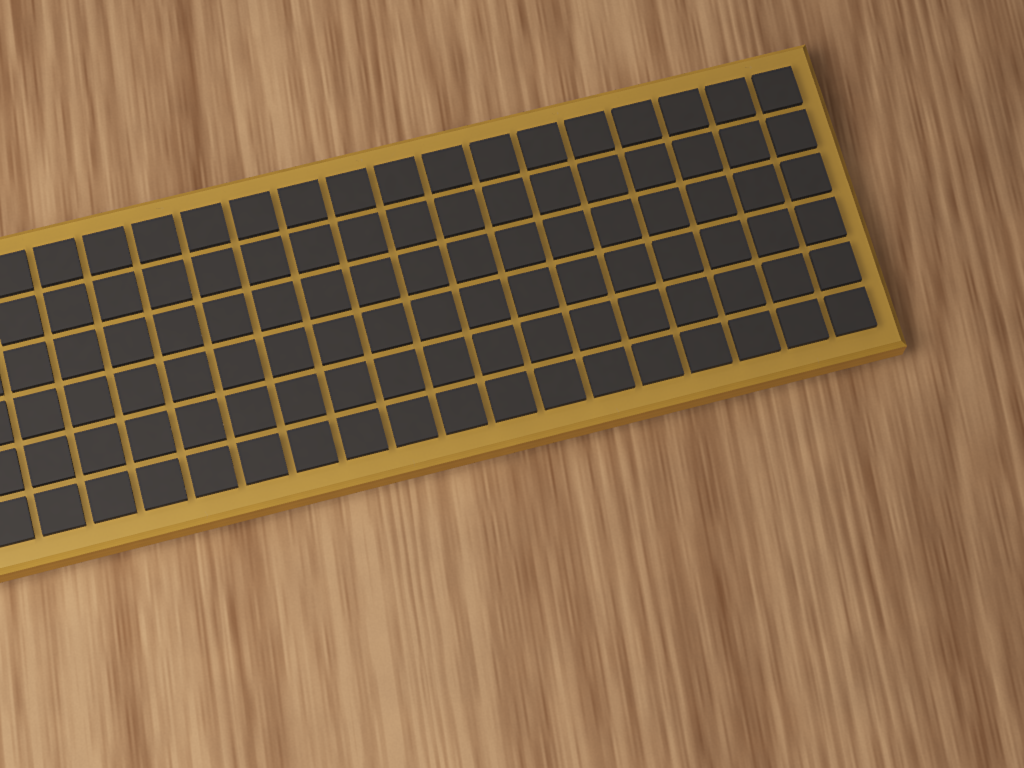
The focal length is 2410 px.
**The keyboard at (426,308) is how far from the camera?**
90.6 cm.

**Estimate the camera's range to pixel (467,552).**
89.4 cm.

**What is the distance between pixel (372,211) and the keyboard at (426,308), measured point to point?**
4.6 cm.

